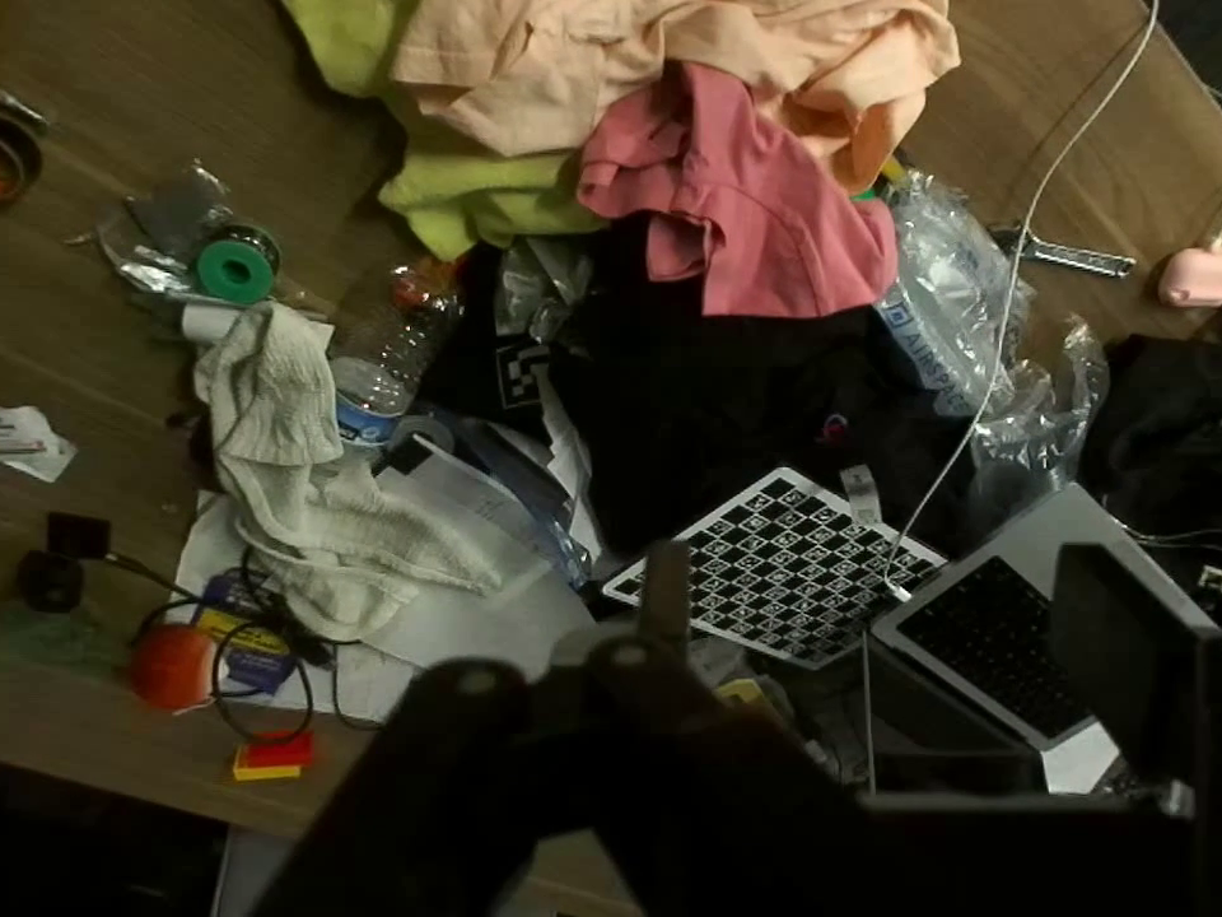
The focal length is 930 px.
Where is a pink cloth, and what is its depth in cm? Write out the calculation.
Pixel: (693, 161)
Edges: (611, 107), (846, 309)
Apparent size = sqrt((846 - 611)**2 + (309 - 107)**2) = 310 px
Physical size ~ 20.1 cm
Depth = focal length * physical size / apparent size = 930 * 20.1 / 310 = 60.3 cm
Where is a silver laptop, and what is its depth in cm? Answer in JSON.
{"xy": [970, 625], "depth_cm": 83.4}
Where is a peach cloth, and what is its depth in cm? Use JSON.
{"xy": [517, 68], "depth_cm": 55.9}
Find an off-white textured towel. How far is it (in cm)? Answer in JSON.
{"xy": [353, 543], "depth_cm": 81.2}
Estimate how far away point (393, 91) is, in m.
0.597
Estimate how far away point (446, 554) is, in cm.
83.8
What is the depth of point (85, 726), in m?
0.948
